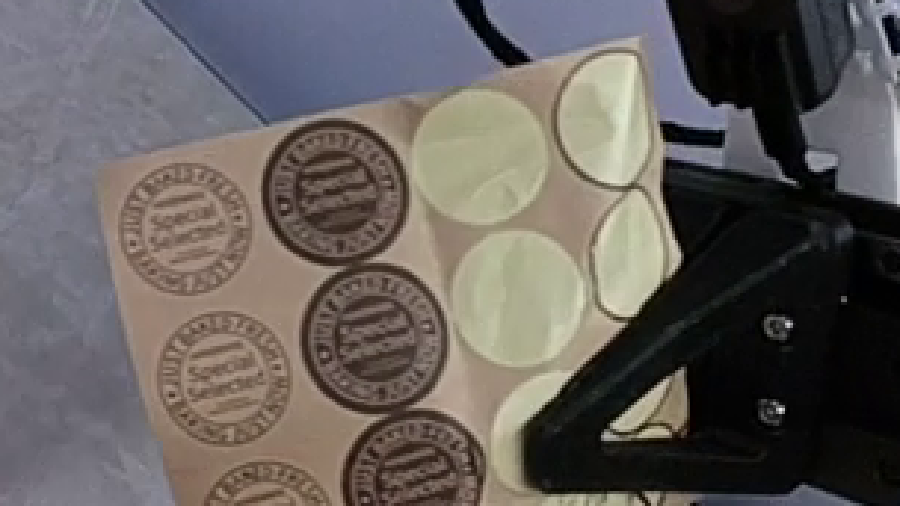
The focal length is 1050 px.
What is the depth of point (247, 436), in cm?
17.7
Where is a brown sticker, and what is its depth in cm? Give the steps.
Position in the image: (336, 179)
Edges: (264, 192), (404, 192)
Apparent size = 404 - 264 = 140 px
Actual size ≈ 2.5 cm
Depth = focal length * actual size / apparent size = 1050 * 2.5 / 140 = 18.8 cm
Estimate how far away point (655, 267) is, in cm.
21.2
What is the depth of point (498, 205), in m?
0.193
